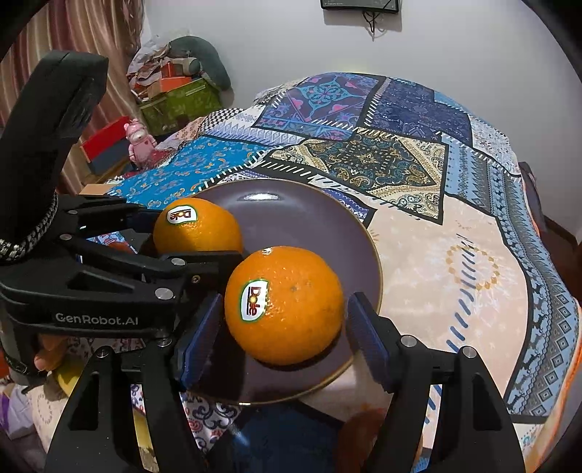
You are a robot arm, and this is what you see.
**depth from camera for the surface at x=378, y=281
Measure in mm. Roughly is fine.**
147

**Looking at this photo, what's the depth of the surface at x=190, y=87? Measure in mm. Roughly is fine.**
1133

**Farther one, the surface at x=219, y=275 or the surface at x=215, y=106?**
surface at x=215, y=106

